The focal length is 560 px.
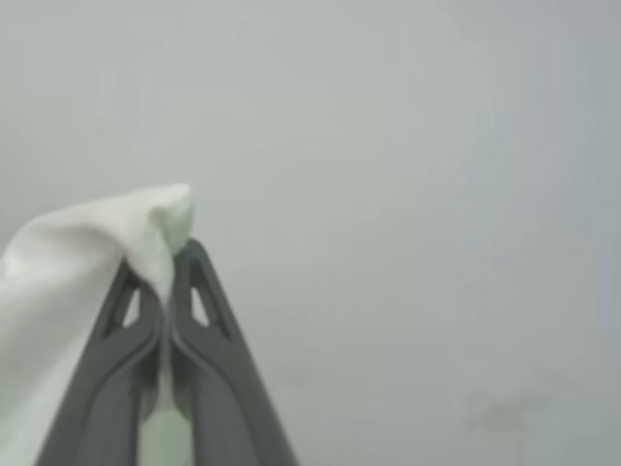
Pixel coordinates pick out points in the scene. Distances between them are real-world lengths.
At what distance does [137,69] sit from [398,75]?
0.729 ft

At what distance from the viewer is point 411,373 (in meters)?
0.574

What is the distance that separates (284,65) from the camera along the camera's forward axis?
1.561ft

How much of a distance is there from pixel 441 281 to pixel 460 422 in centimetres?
15.3

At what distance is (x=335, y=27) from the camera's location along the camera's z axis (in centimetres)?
46.8

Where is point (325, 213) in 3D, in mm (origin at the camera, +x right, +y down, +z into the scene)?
(11, -19, 519)

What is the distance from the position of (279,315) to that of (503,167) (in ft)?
0.763

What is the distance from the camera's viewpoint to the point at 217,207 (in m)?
0.516

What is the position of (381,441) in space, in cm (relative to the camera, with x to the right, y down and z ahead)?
(6.8, 21.2, 60.1)

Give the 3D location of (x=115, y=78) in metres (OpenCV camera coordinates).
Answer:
(-0.174, -0.142, 0.475)

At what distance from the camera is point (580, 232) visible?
20.66 inches

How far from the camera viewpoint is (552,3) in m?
0.444

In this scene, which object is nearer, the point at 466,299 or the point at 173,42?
the point at 173,42

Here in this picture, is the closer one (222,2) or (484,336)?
(222,2)

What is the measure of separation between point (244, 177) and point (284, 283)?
0.364 feet

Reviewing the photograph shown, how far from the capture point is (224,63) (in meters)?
0.473

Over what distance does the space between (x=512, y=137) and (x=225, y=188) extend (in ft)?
0.781

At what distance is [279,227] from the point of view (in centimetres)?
52.3

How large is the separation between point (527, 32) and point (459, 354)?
11.18 inches

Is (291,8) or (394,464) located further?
(394,464)

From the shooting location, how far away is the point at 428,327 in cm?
55.7
